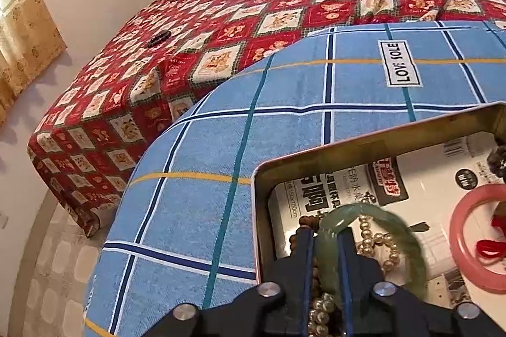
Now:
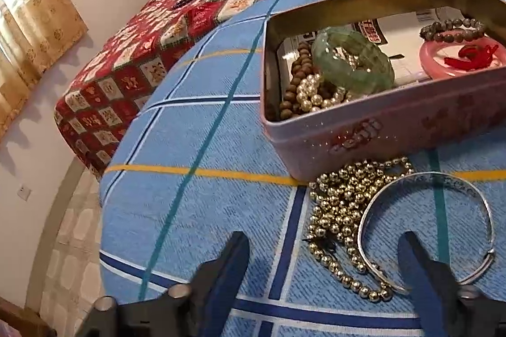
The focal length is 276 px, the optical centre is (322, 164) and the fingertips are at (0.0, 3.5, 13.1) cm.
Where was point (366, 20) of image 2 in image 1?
[383, 159]
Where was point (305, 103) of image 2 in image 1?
out of view
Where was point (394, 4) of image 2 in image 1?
[421, 139]
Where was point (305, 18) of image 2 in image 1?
[303, 160]
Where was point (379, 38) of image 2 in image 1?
[398, 188]
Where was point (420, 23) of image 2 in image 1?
[447, 161]
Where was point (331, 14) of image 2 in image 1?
[339, 155]
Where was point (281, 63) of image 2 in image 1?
[274, 221]
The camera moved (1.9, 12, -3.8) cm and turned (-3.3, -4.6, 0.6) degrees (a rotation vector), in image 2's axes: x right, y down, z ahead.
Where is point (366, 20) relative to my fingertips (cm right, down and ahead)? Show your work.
Match in image 1: (383, 159)
Lens distortion: too large to triangulate
Depth by eye: about 23.2 cm
Right of the camera: about 4.2 cm
Down from the camera: about -13.5 cm
Offset = (right, down, depth) - fingertips = (4.2, -13.5, 23.2) - (0.0, 3.5, 13.1) = (4.2, -17.0, 10.1) cm
If I closed now, would that point be between the fingertips? no
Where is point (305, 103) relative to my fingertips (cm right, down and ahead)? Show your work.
Match in image 1: out of view, so can't triangulate
Depth by eye: about 15.7 cm
Right of the camera = (x - centre x) * depth / focal length = (305 - 322) * 15.7 / 276 = -1.0 cm
Down from the camera = (y - centre y) * depth / focal length = (103 - 164) * 15.7 / 276 = -3.5 cm
Offset = (right, down, depth) - fingertips = (-1.0, -3.5, 15.7) - (0.0, 3.5, 13.1) = (-1.0, -7.0, 2.6) cm
If I closed now, would that point be between the fingertips? no
